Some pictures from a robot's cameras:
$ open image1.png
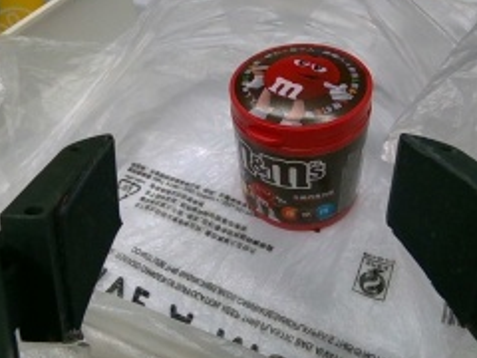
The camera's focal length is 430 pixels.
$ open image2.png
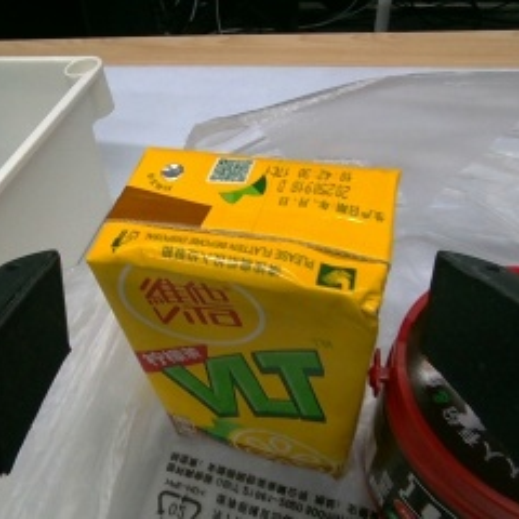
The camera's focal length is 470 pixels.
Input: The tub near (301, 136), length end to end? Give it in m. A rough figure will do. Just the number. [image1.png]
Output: 0.09
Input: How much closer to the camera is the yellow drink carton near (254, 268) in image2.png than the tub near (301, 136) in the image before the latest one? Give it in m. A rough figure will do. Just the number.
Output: 0.08
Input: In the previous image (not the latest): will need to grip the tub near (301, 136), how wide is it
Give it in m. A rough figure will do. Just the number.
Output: 0.06
